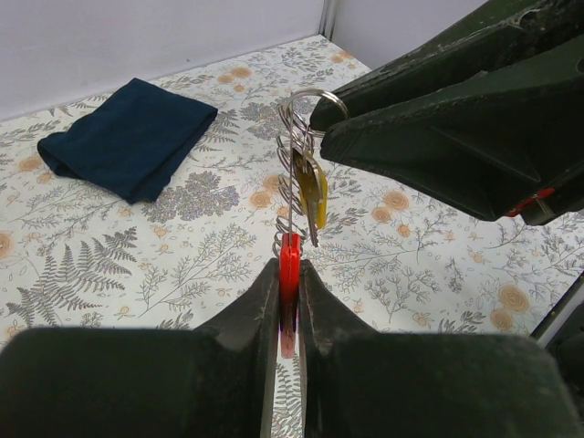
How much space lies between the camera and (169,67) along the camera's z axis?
2.256ft

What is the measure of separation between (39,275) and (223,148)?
11.83 inches

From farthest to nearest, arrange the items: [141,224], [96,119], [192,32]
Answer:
[192,32] > [96,119] > [141,224]

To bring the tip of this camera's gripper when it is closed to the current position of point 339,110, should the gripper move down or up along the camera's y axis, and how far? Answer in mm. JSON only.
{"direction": "up", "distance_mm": 60}

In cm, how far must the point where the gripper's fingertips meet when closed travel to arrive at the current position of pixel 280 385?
26.1

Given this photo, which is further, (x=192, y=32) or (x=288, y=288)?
(x=192, y=32)

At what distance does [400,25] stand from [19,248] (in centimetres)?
76.1

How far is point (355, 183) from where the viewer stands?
0.551 m

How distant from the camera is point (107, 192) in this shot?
48.5 centimetres

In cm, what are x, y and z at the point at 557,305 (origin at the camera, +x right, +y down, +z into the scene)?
(34.8, 10.7, 46.2)

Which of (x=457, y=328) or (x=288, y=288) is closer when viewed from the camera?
(x=288, y=288)

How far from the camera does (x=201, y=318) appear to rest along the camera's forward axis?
1.301 feet

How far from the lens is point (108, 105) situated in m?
0.541

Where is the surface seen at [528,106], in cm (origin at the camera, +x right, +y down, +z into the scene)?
(7.6, -3.8, 11.4)

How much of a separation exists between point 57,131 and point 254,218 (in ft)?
1.023

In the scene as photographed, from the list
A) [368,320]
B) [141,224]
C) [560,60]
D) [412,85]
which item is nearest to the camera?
[560,60]

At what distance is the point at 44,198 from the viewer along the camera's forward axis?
1.535 ft

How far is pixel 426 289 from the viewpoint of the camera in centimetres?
45.2

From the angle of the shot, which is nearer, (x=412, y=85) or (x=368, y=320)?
(x=412, y=85)

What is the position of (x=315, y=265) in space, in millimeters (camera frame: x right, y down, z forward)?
(27, 53, 455)

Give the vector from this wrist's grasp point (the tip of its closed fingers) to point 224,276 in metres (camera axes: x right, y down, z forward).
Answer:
(-0.080, 0.045, 0.282)

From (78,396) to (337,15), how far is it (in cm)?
95.7

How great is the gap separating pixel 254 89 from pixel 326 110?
0.587 meters

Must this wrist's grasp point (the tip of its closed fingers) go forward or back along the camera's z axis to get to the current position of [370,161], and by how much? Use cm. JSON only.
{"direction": "back", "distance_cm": 2.1}

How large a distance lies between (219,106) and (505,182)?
568mm

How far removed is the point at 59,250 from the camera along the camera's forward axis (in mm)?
426

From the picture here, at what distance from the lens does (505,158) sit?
0.128 meters
